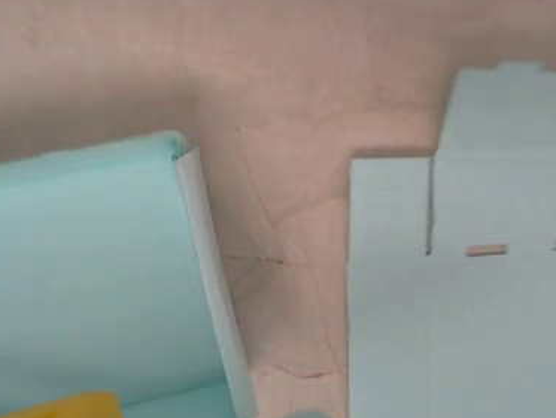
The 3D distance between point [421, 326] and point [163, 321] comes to 11.3 cm.
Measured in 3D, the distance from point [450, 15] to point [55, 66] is 16.3 cm.
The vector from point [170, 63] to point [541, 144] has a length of 16.8 cm.
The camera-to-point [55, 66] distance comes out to 23.0 cm.
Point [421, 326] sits 26.2 cm from the camera.
